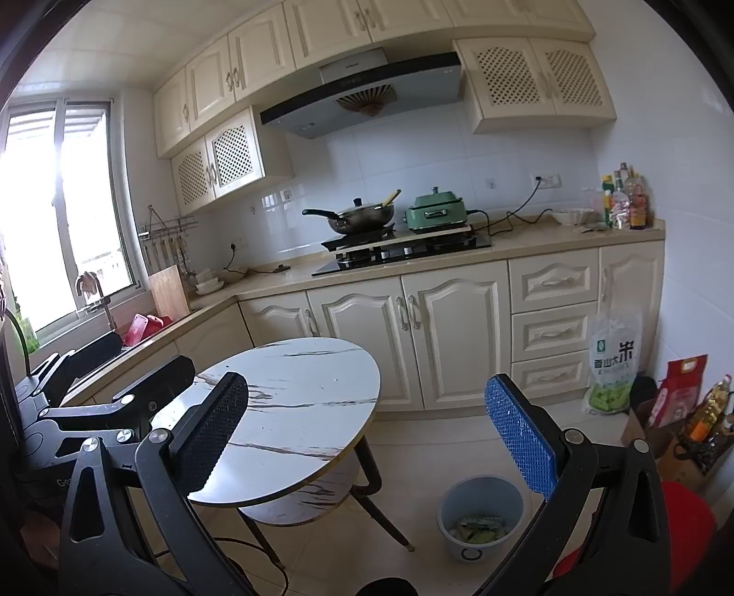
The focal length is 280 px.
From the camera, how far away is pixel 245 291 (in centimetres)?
128.8

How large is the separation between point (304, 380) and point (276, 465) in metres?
0.246

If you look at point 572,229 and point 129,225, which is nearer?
point 572,229

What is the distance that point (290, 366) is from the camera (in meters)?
0.660

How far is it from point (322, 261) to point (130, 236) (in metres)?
1.205

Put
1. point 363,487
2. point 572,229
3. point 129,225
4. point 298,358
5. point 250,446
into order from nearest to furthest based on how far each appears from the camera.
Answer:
point 250,446, point 363,487, point 298,358, point 572,229, point 129,225

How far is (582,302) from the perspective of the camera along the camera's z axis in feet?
2.917

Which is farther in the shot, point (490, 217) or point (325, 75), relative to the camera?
point (490, 217)

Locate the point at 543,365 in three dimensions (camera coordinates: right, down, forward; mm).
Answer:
(776, 302, 1019)

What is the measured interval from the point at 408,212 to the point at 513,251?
44.4 centimetres

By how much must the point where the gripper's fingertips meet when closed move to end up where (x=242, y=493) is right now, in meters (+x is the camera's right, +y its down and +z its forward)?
(-0.174, 0.246, 0.173)

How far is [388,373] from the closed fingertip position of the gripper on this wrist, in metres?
1.137

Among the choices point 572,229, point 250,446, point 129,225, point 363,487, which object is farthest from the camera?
point 129,225

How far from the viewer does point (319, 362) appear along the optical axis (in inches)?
25.68

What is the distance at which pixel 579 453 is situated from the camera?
0.190ft

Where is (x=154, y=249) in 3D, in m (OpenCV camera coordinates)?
(-1.251, -0.273, 1.328)

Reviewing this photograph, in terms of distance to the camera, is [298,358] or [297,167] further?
[297,167]

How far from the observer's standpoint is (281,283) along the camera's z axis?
4.106 ft

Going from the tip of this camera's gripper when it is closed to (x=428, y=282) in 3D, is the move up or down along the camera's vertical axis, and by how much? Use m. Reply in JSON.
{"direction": "up", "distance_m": 0.084}

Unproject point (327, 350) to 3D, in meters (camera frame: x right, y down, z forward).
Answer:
(-0.095, 0.139, 0.707)

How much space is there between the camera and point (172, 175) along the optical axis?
57.22 inches

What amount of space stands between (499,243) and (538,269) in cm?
19.1

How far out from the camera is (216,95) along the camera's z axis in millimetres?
1128

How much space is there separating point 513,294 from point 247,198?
1.675 metres

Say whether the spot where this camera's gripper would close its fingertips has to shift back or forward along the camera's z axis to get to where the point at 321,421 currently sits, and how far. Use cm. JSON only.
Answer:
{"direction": "forward", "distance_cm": 31.3}

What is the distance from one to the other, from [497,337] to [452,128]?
43.28 inches

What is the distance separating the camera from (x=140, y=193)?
1226 millimetres
